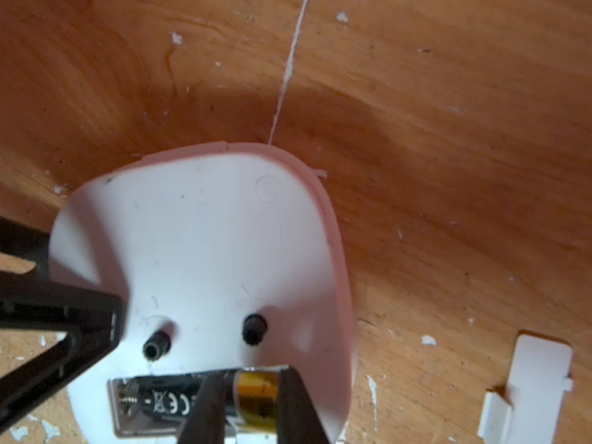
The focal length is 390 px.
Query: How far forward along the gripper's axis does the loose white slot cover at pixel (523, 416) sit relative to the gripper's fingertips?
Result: 0.023 m
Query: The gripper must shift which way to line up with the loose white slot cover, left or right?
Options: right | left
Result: right
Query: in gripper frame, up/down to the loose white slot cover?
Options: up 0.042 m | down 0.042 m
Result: down 0.042 m
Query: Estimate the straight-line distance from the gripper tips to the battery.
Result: 0.008 m
